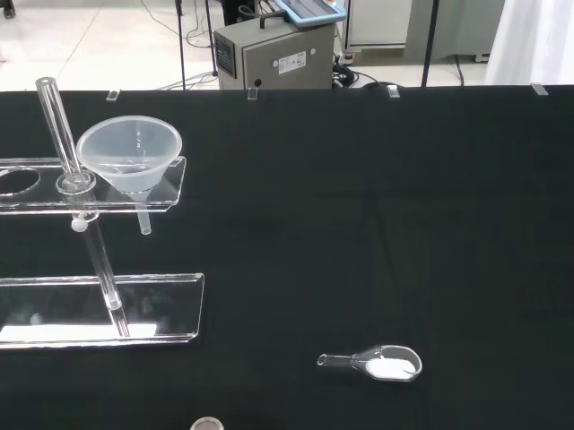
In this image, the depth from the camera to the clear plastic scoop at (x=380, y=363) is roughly 57.6 centimetres.
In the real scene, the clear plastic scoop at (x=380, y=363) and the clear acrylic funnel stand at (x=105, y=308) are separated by 32.0 centimetres, point to point.
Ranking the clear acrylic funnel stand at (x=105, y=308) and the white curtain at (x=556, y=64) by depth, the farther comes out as the white curtain.
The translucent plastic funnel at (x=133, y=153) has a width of 7.5 centimetres.
